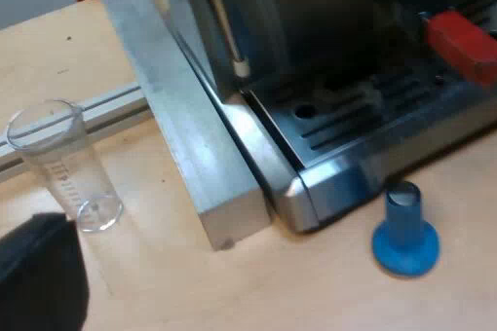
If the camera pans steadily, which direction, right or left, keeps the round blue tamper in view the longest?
Right.

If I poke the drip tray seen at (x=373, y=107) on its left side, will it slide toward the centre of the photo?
No.

